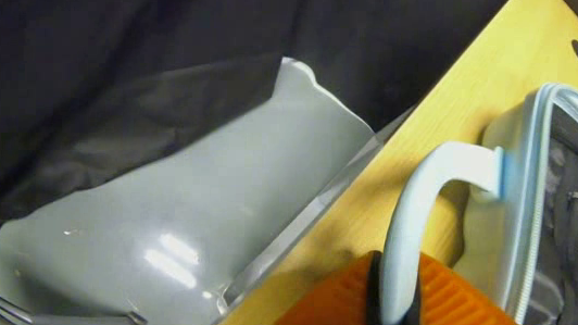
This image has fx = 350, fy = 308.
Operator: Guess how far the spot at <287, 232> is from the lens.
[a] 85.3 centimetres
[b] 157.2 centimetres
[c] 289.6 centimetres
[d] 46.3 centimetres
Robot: [a] 85.3 centimetres
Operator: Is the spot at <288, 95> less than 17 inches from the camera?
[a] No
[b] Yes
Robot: [a] No
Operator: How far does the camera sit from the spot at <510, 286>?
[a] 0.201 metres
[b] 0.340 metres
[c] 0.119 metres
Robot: [c] 0.119 metres
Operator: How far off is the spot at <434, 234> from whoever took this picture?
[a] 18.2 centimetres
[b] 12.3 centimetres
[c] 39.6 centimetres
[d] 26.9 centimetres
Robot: [a] 18.2 centimetres
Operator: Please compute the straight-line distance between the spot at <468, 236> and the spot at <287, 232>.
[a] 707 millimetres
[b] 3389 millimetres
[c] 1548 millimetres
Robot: [a] 707 millimetres
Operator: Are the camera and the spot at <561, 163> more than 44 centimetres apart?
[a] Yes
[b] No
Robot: [b] No
